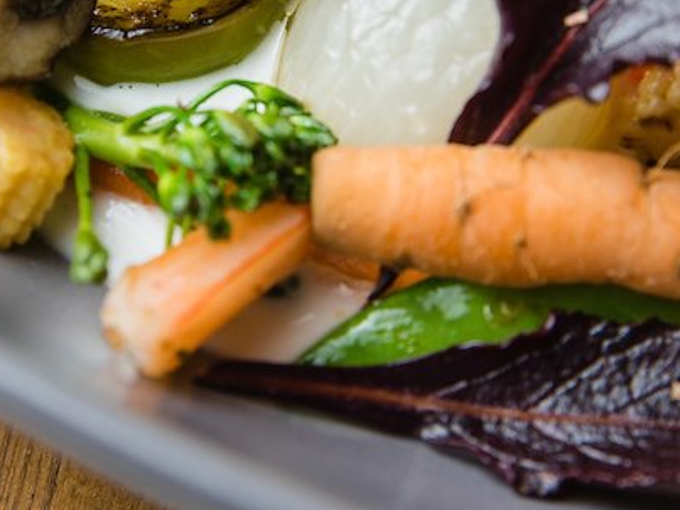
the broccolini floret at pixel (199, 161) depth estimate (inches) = 10.2
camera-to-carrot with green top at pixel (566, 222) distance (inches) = 10.2
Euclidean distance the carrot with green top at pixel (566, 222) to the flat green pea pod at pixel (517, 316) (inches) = 0.5
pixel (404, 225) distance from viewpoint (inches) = 10.3
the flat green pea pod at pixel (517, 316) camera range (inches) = 10.4
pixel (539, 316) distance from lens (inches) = 10.4
